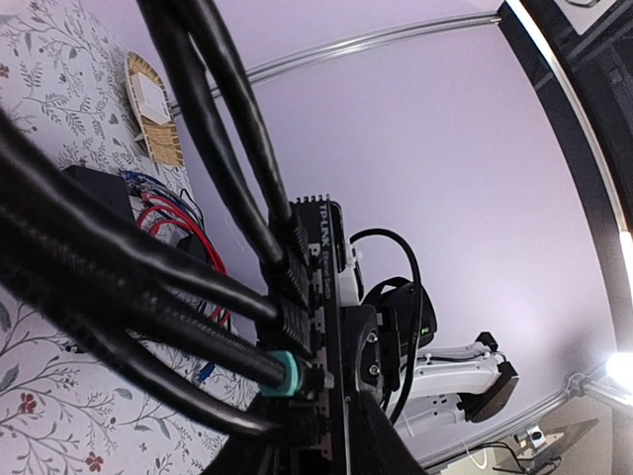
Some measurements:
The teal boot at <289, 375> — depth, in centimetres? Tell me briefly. Along the camera's viewing axis, the teal boot at <289, 375> is 7.3 cm out.
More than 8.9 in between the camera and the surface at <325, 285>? No.
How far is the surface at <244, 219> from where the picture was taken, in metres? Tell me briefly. The distance from the camera to the surface at <244, 219> is 0.073 m.
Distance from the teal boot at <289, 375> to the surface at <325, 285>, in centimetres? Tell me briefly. As the crow flies, the surface at <325, 285> to the teal boot at <289, 375> is 5.1 cm.
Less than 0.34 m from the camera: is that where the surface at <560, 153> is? No.
